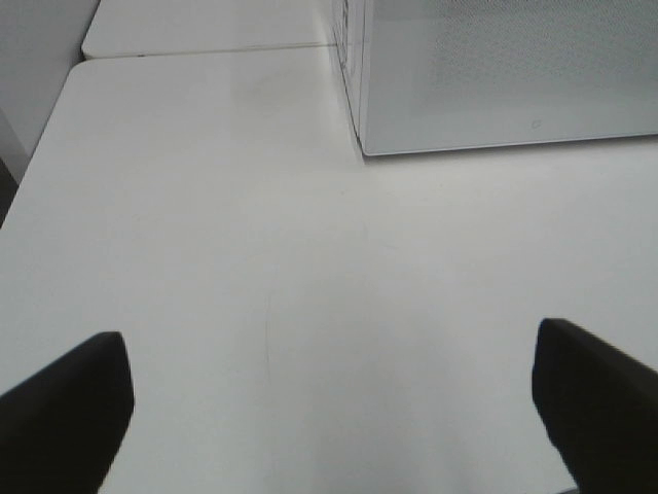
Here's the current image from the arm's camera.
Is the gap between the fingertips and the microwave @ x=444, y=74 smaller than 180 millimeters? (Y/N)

N

